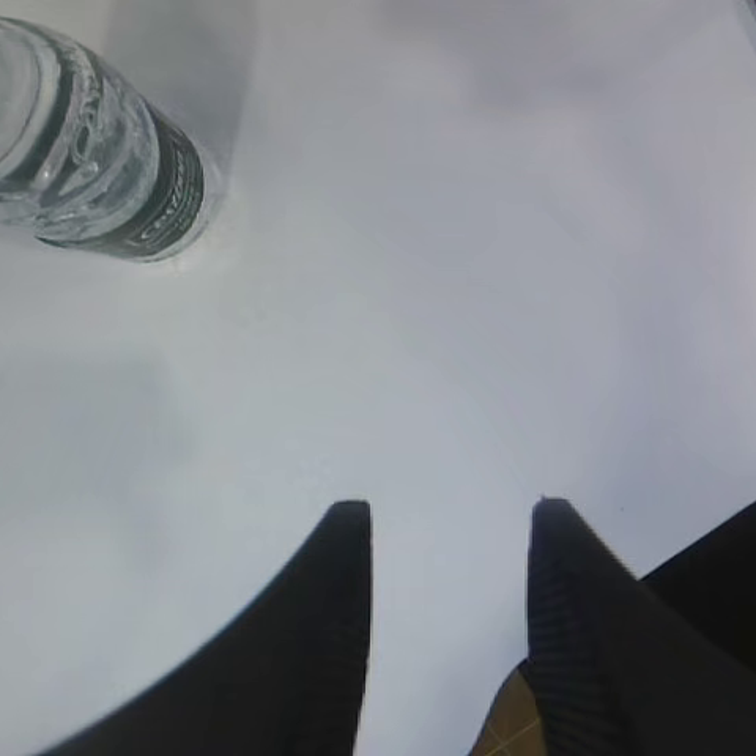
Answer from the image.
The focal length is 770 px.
(1) Determine the displacement, expressed in the gripper frame, that brings the fingertips to the bottle at (44, 137). Report lengths in cm.
Solution: left: 10.9 cm, up: 5.0 cm and forward: 11.7 cm
